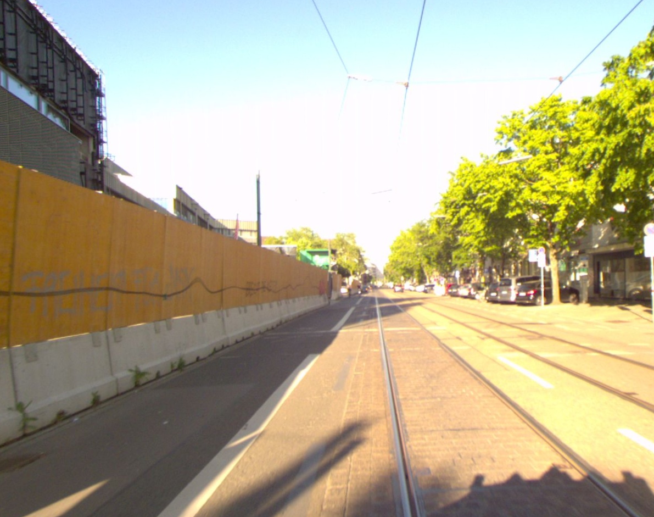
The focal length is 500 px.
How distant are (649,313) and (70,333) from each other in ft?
68.4

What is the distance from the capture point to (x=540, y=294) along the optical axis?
2889cm

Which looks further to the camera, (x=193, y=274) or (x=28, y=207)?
(x=193, y=274)

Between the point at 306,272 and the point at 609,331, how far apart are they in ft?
60.0

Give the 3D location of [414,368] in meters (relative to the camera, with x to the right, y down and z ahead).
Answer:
(1.74, 2.13, 9.40)

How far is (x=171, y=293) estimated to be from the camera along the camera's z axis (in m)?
10.4

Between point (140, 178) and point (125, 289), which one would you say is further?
point (140, 178)

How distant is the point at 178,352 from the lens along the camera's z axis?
10.5 metres

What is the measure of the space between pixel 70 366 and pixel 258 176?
32.1 m

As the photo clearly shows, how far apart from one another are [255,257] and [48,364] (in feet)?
35.1

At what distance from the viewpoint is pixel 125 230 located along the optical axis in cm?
847

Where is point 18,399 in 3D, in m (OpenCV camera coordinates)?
(-3.40, 1.61, 6.08)

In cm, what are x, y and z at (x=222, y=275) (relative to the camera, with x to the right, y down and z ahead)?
(-268, 50, 1397)

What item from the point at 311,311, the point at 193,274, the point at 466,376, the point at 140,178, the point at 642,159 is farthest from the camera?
the point at 140,178

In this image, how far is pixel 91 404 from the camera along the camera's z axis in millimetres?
7290

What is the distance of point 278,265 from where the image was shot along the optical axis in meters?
21.1

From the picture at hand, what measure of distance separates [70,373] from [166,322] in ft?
10.6

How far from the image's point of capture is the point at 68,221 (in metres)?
7.09

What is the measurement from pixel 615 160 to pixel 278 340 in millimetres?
12126

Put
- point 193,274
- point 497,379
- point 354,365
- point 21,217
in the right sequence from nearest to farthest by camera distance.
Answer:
point 21,217 < point 497,379 < point 354,365 < point 193,274

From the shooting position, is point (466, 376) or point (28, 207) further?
point (466, 376)

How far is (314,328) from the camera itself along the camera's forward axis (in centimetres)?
1969

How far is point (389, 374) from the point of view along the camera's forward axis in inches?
355
